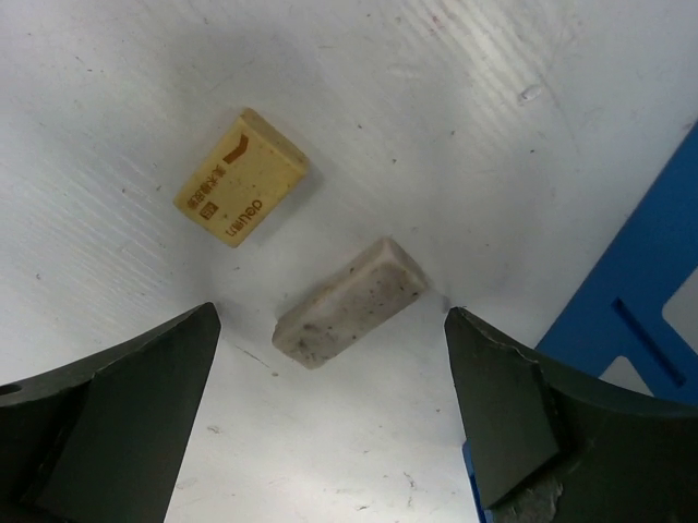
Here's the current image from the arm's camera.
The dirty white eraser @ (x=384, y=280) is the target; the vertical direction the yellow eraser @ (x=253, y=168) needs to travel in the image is down.
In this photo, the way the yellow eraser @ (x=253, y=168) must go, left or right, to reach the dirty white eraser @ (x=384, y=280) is right.
